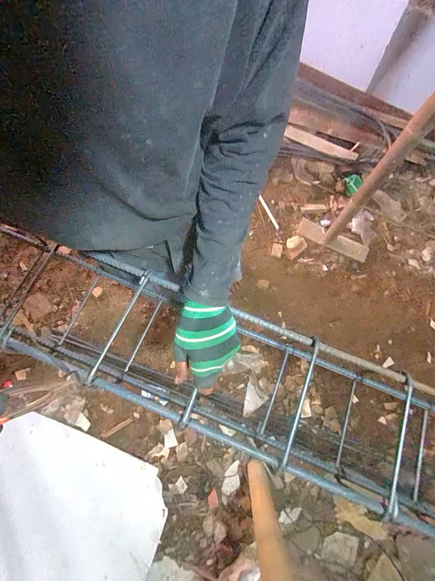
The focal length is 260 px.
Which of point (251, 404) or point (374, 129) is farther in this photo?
point (374, 129)

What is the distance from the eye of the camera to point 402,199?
1.50 m

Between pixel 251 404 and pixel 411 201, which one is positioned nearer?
pixel 251 404

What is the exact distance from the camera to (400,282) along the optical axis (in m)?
1.37

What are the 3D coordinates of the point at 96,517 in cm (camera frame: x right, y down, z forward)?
(-52.9, 99.3, 114.4)

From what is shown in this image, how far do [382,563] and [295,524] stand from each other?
36.8cm

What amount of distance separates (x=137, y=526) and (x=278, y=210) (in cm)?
166.7

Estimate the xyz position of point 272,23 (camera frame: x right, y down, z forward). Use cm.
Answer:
(4.5, -21.6, 21.2)

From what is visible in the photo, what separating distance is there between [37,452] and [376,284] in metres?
1.84

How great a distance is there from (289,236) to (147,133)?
3.959 ft

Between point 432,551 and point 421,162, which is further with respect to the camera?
point 421,162

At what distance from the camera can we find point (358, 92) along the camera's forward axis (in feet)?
5.02

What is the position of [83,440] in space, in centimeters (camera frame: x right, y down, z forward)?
(-63.8, 71.0, 123.9)

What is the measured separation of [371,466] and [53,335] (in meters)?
1.40

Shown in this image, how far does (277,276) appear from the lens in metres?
1.38

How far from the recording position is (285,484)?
119.2 centimetres

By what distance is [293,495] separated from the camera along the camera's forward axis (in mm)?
1183

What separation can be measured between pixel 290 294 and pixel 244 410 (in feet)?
1.99

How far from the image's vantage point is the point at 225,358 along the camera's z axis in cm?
39.3

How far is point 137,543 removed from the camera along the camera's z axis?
3.704 ft

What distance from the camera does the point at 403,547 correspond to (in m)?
1.09
